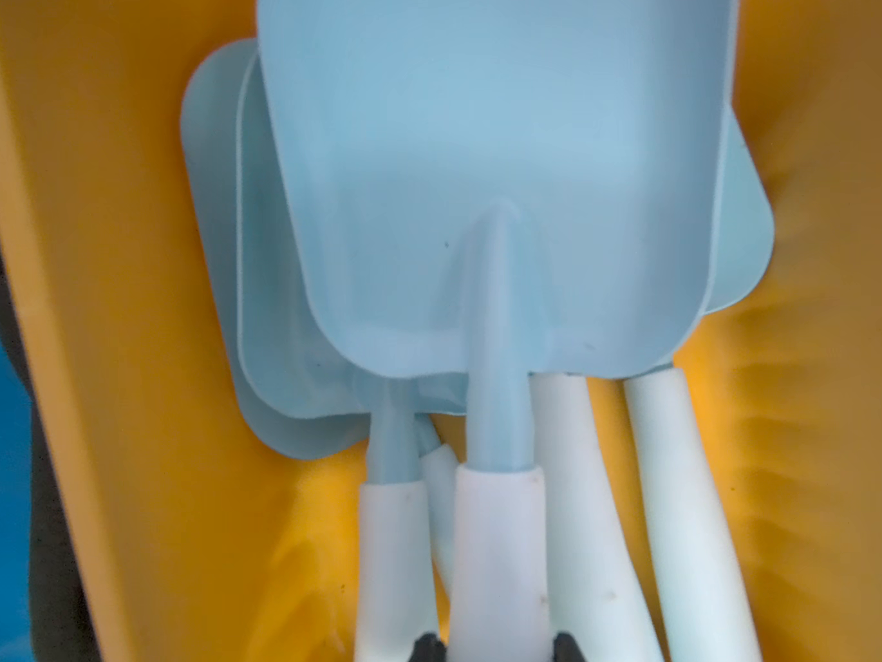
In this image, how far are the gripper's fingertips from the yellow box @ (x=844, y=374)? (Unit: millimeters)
103 millimeters
